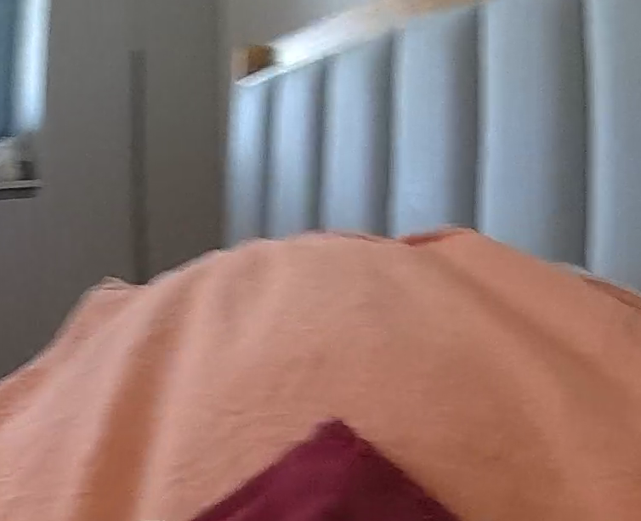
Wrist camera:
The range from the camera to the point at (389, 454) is 8 inches.
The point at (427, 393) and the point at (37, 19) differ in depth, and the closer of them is the point at (427, 393).
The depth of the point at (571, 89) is 26 inches.
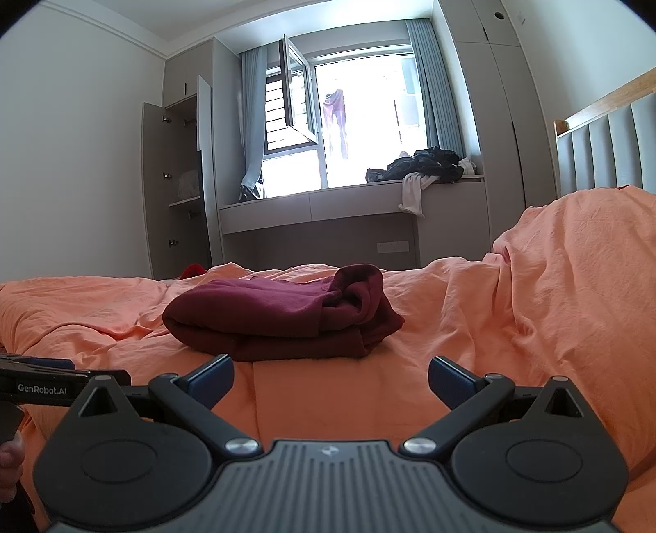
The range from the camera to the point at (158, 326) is 23 inches.
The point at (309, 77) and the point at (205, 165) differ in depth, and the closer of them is the point at (205, 165).
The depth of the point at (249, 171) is 87 inches.
